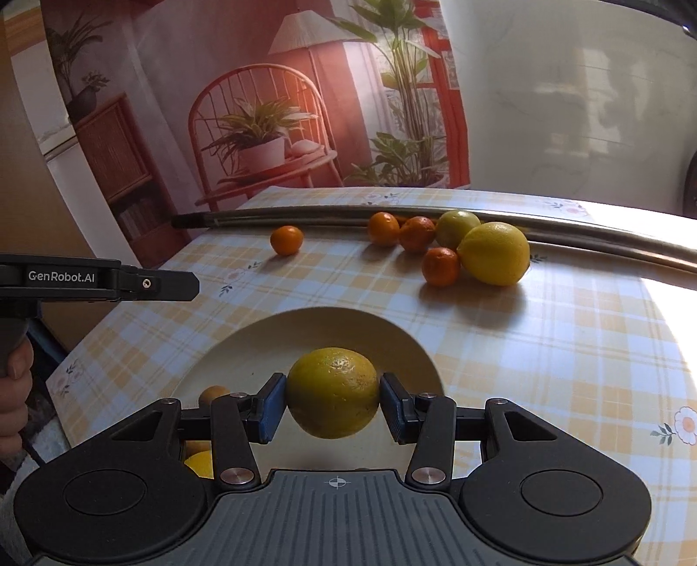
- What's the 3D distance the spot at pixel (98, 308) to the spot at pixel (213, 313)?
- Estimated: 104.4 centimetres.
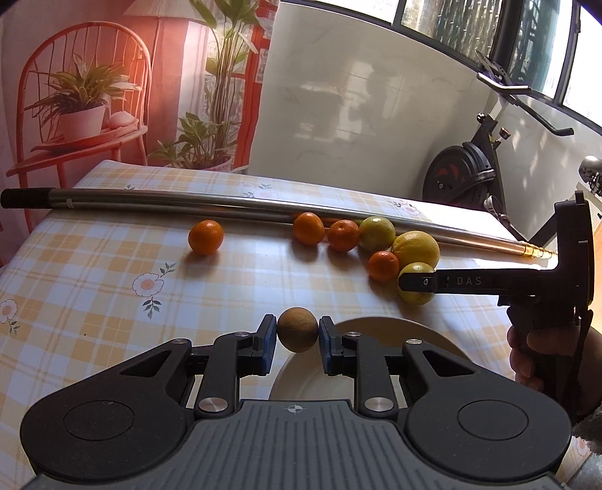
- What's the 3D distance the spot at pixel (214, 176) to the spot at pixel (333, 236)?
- Estimated: 23.7 centimetres.
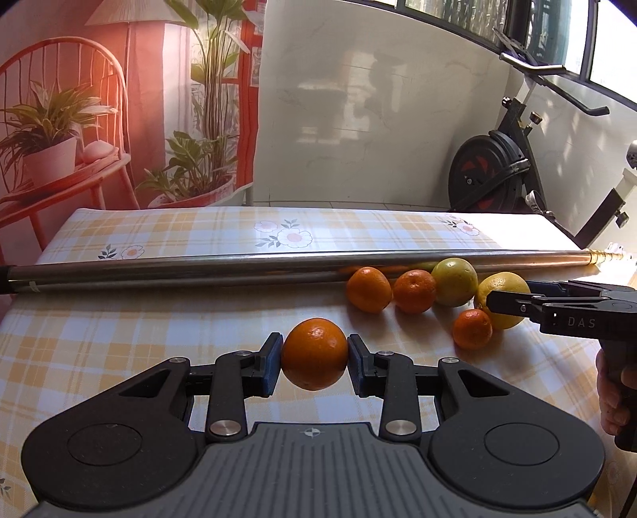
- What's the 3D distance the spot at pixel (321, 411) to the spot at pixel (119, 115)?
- Estimated: 76.0 centimetres.
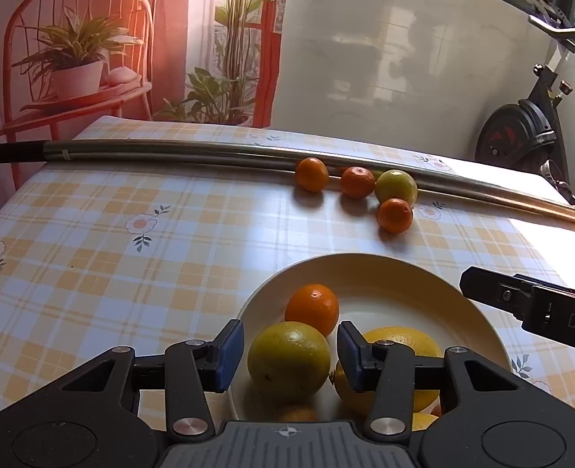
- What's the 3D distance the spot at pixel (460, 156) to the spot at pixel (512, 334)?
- Estimated: 152.0 centimetres.
